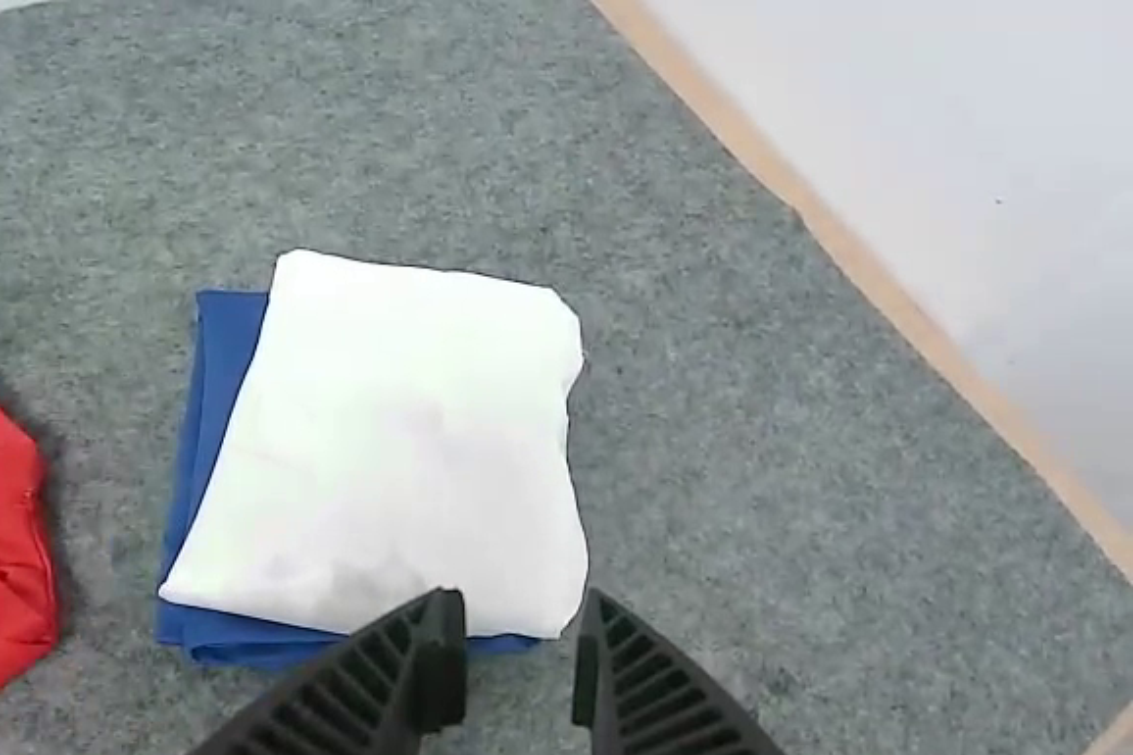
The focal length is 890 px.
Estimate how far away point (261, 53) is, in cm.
40.2
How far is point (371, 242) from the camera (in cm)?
37.6
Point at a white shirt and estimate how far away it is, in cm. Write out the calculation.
Position in the image: (391, 434)
Edges: (227, 429), (569, 476)
Size in pixels = √((569 - 227)² + (476 - 429)²) = 345 px
True size ≈ 11.9 cm
Depth = focal length × true size / size in pixels = 890 × 11.9 / 345 = 30.7 cm
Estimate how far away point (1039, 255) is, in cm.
38.2
